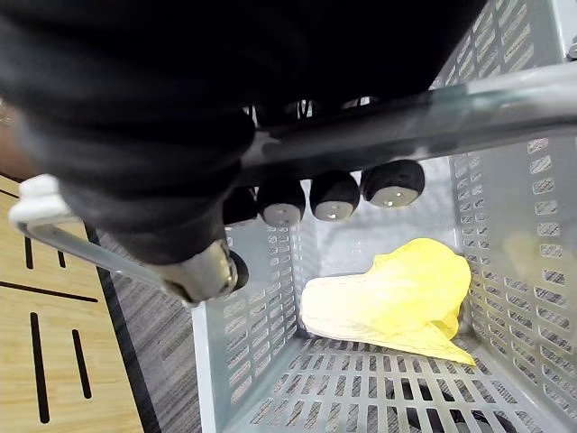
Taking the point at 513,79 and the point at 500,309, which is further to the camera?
the point at 500,309

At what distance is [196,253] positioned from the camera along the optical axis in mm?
71

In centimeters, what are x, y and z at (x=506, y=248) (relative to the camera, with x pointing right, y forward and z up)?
(19.6, 23.6, -1.8)

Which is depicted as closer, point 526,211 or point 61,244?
point 61,244

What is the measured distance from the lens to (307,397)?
253mm

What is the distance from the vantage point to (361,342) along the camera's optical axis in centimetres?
32.6

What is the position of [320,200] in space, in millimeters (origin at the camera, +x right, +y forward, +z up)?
(13, 90, 9)

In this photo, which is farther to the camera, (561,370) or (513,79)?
(561,370)

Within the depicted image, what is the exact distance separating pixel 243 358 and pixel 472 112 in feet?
0.83

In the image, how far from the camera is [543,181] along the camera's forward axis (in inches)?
7.23

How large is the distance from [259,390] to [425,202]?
279 mm

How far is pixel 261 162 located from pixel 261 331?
240mm

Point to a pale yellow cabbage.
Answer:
(397, 297)

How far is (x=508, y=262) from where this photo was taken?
236mm

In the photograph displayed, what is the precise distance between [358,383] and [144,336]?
0.85 m

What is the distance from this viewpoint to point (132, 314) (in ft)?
3.09

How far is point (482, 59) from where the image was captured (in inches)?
8.68

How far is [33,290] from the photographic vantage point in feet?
2.60
